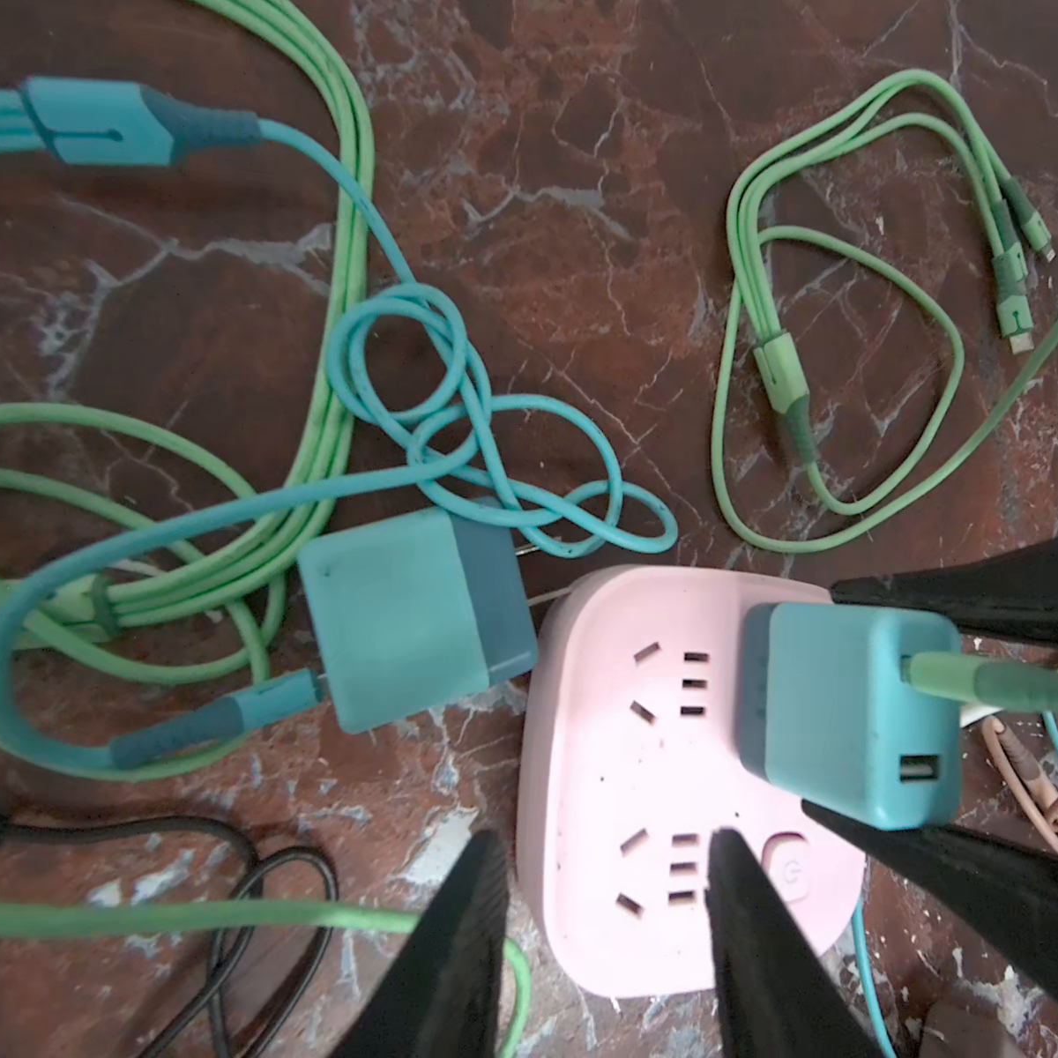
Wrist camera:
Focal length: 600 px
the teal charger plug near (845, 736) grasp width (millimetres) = 51
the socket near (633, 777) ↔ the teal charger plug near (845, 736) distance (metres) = 0.05
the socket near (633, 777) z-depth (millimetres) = 145
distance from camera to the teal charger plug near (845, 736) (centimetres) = 12
